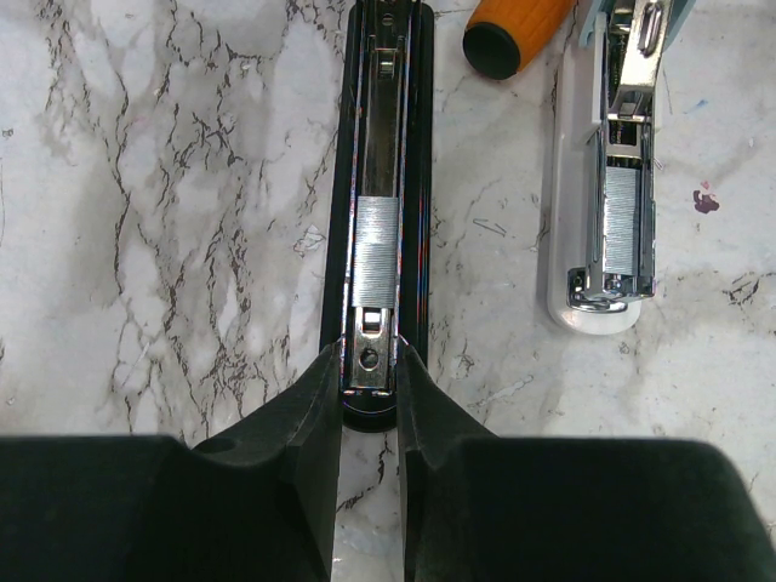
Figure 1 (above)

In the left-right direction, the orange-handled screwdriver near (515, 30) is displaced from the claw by 1.8in right.
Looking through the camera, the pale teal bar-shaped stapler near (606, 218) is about 5.6in away.
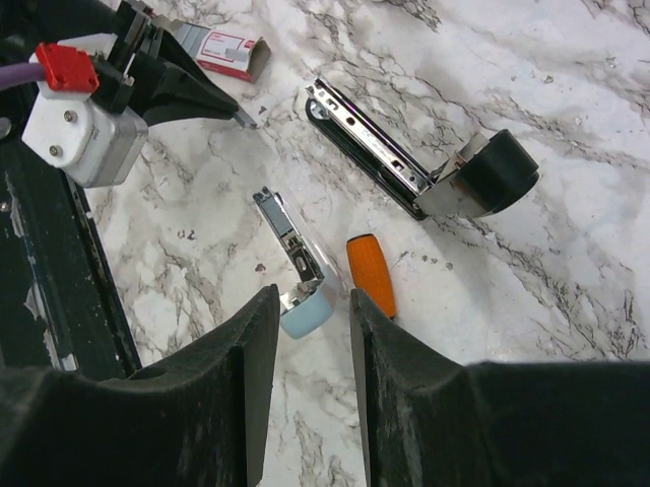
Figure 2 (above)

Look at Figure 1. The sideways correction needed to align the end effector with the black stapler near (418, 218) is 0.6in right.
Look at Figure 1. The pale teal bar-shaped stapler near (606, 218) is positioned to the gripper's right.
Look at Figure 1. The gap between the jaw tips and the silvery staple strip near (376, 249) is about 1.3in.
